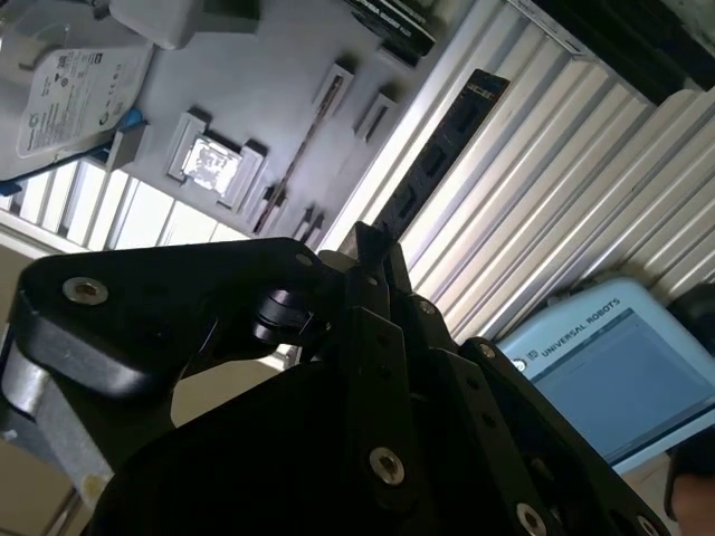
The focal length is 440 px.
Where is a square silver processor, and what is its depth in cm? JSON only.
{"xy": [212, 164], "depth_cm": 33.3}
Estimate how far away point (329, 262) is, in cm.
12.5
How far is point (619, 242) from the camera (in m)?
0.381
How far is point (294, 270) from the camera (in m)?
0.106
